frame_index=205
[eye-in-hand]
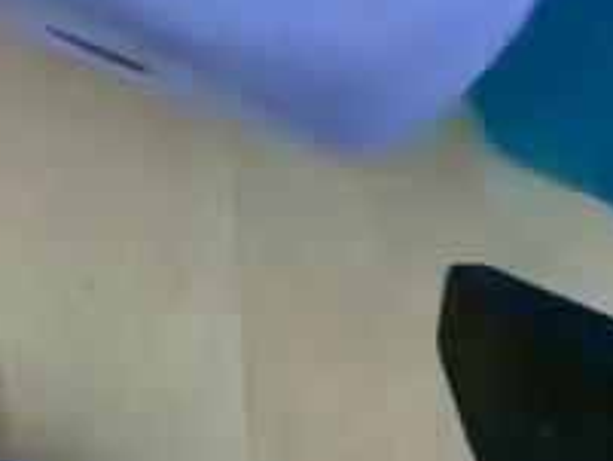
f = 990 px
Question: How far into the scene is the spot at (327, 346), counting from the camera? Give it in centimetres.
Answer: 20 centimetres

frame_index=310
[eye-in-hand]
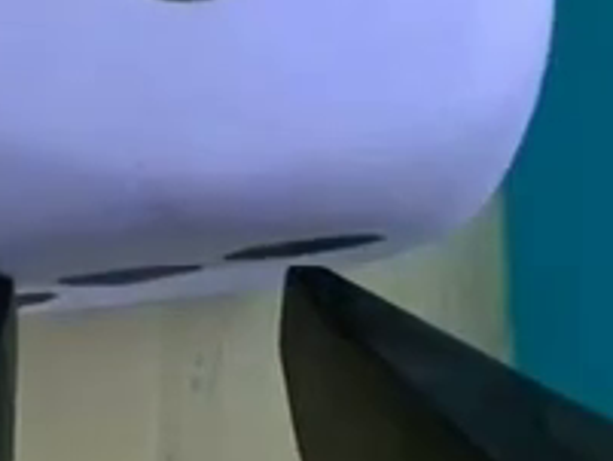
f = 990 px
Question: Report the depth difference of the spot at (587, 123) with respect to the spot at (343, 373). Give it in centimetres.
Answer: 6 centimetres

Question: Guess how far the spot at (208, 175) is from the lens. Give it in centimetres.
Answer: 8 centimetres

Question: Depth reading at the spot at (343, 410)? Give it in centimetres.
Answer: 9 centimetres

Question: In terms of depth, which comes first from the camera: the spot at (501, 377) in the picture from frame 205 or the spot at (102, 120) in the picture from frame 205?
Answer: the spot at (501, 377) in the picture from frame 205

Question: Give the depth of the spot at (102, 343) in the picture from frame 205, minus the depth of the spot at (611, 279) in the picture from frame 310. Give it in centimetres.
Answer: 3 centimetres

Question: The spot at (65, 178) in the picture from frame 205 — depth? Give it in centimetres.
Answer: 18 centimetres

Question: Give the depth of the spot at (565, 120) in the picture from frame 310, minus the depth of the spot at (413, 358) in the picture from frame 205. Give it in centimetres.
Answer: -4 centimetres

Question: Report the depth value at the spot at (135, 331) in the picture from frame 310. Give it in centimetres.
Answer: 15 centimetres

